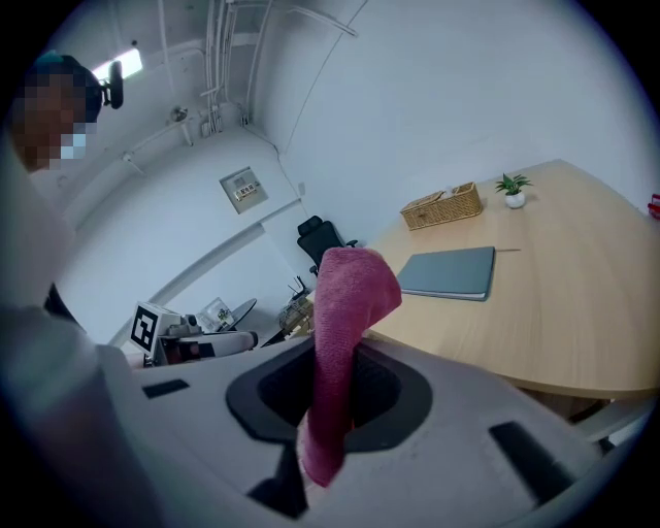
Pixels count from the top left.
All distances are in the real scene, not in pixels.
From the point at (240, 168) to the point at (233, 192) it is 0.39 m.
From the point at (339, 402) to the point at (286, 227) it is 2.29 m.
From the point at (356, 356) to the point at (257, 237) it is 2.22 m.
The point at (356, 356) lies at roughly 0.08 m from the camera.
The depth of the point at (240, 168) is 1.86 m.
In this image, the depth of the point at (259, 229) is roughly 2.03 m.
Between the point at (339, 402) and the point at (257, 237), the one that comes first in depth is the point at (339, 402).
